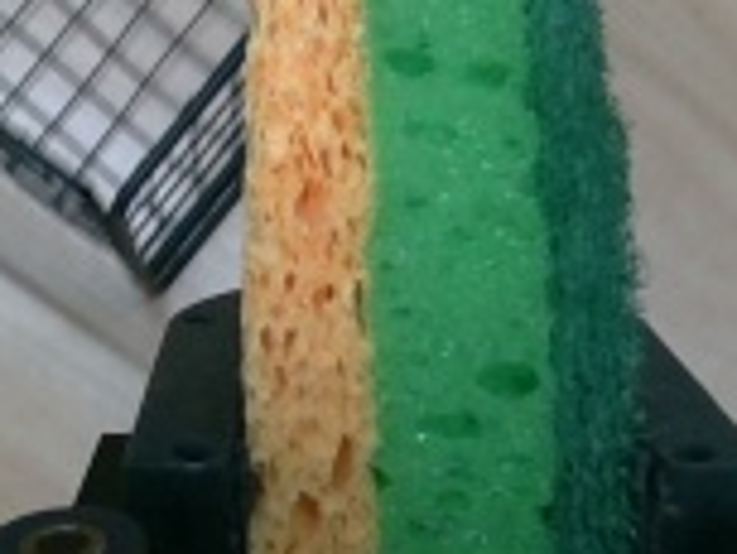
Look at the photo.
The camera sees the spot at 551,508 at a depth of 7.2 cm.
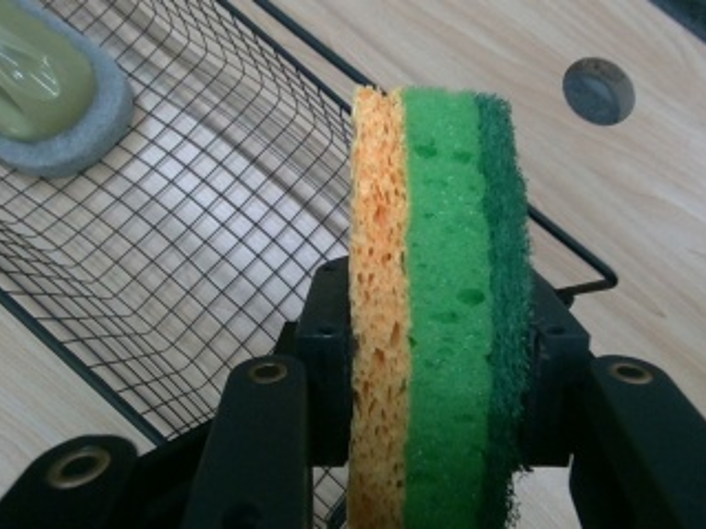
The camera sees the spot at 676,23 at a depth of 31.6 cm.
